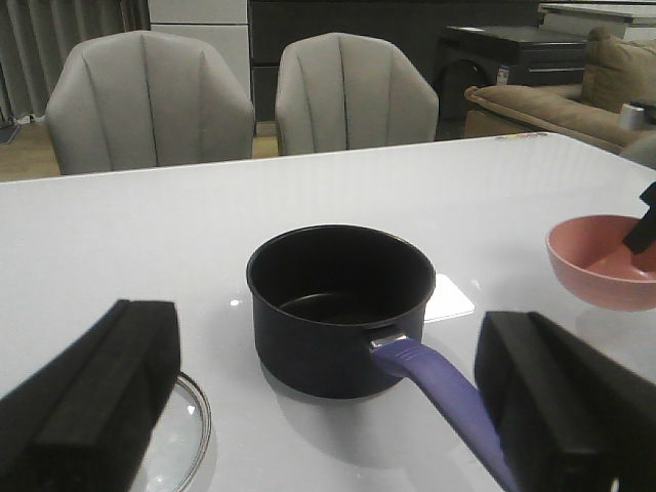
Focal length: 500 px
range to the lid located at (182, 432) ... 39.8 centimetres
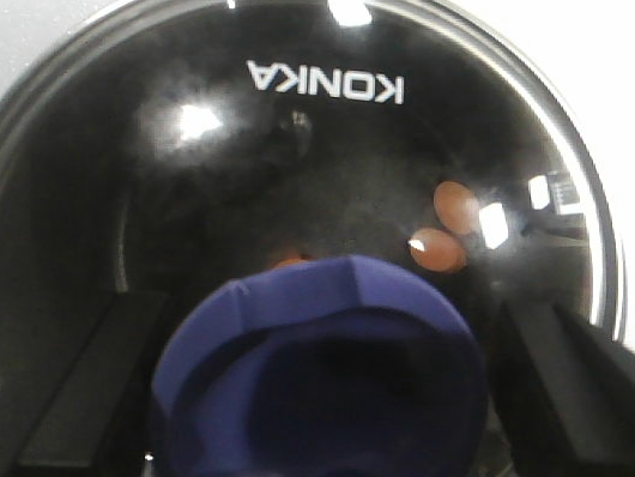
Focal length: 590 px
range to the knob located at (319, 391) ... 9.4 centimetres
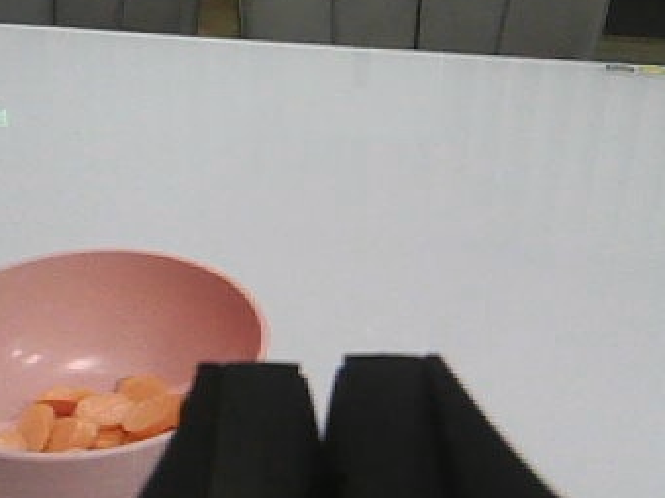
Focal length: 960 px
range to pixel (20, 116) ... 71.4 centimetres
